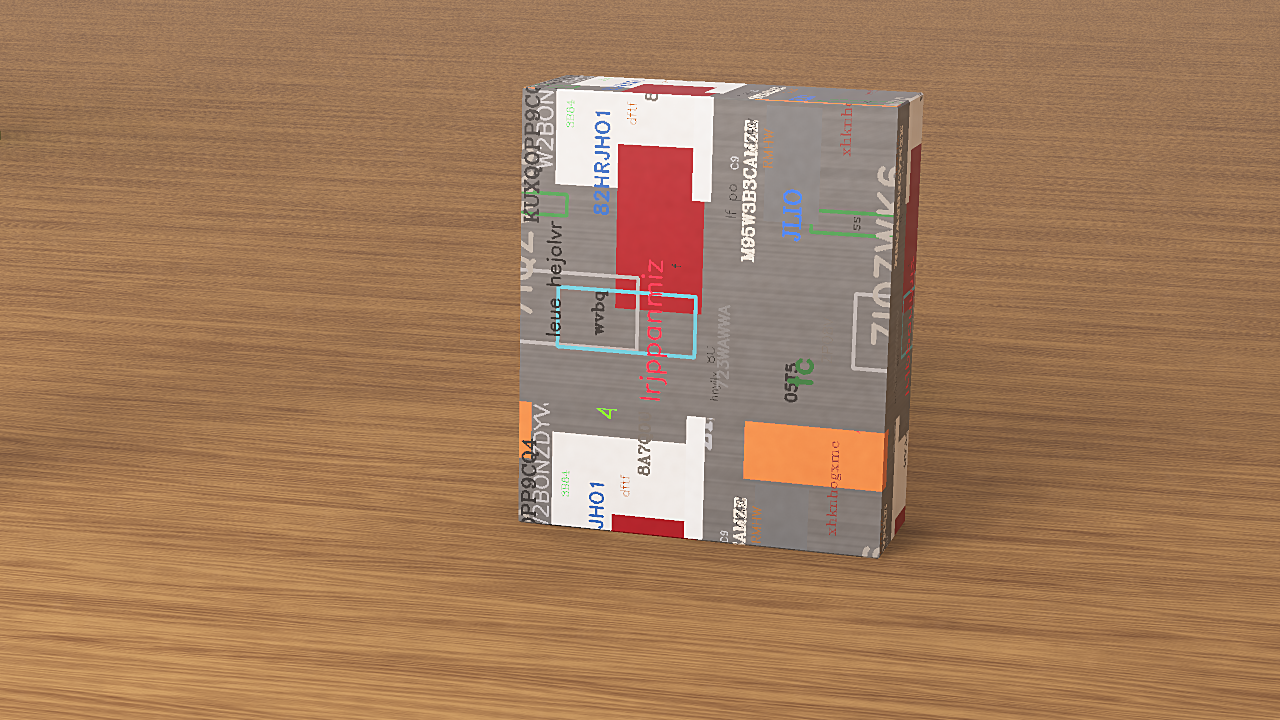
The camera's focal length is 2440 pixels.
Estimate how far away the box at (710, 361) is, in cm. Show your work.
Actual span ≈ 19.9 cm
Edges: (703, 540), (723, 83)
Span in the image = √((723 − 703)² + (540 − 83)²) = 457 px
Distance = focal length × actual span / span in the image = 2440 × 19.9 / 457 = 106.2 cm
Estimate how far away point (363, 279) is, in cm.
165.9
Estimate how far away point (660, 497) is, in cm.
106.7
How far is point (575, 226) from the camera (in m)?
1.05
